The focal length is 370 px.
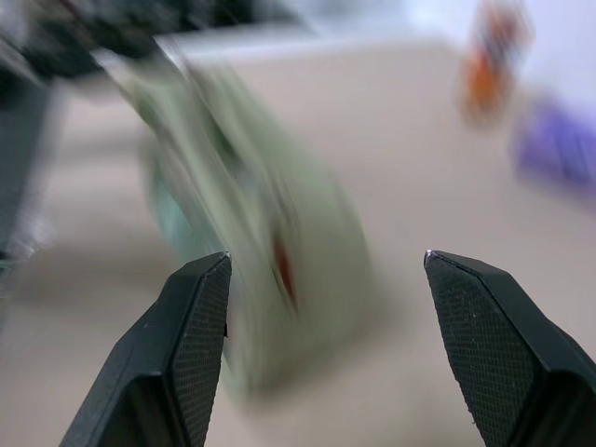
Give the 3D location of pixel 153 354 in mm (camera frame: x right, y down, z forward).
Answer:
(-23, 22, 61)

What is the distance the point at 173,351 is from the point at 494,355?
2.33 inches

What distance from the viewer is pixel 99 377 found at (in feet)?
0.20

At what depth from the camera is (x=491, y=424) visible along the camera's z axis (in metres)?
0.07

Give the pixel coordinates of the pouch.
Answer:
(270, 252)

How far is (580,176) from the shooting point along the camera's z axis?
400mm

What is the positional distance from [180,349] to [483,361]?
0.192ft

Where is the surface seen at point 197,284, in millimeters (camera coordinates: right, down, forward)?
(-20, 13, 77)

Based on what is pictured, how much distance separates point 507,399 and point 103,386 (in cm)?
7.0

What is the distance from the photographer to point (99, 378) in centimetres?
6.1

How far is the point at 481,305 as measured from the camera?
0.07m

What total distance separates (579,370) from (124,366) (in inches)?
2.88

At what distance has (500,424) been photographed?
0.220 ft

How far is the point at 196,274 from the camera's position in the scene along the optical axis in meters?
0.08

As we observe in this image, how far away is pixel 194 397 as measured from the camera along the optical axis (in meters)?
0.07
